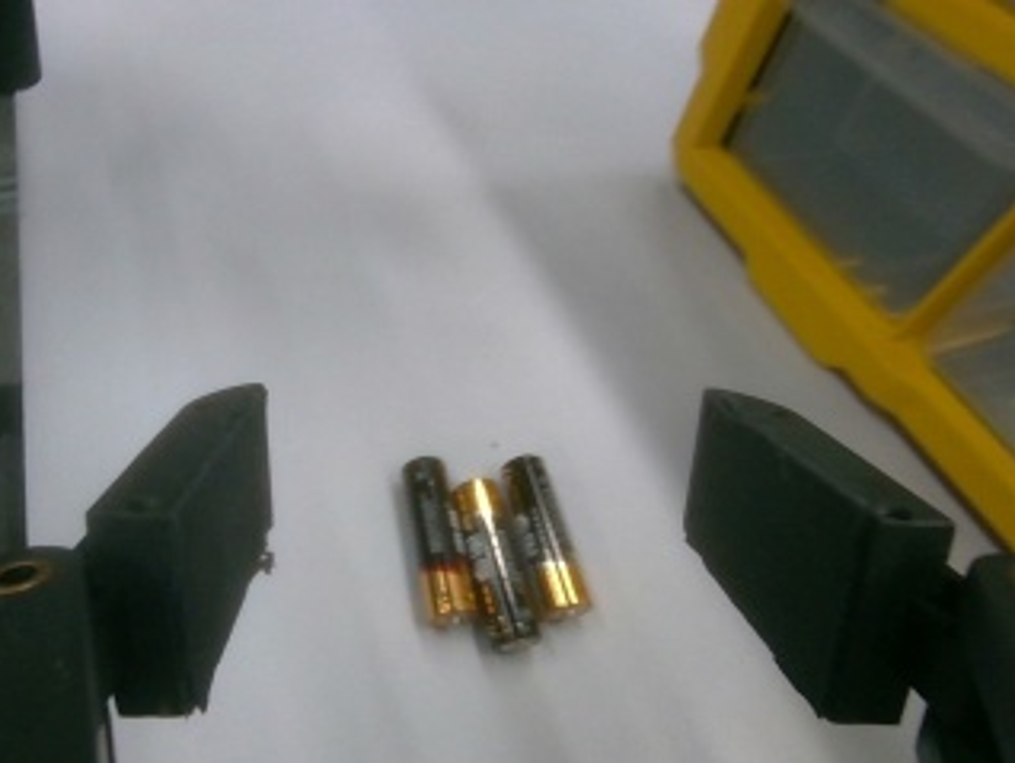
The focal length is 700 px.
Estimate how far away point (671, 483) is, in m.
0.229
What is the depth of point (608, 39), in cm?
41.6
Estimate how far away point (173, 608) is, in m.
0.068
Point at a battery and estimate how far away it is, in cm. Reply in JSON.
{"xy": [560, 598], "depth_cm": 18.7}
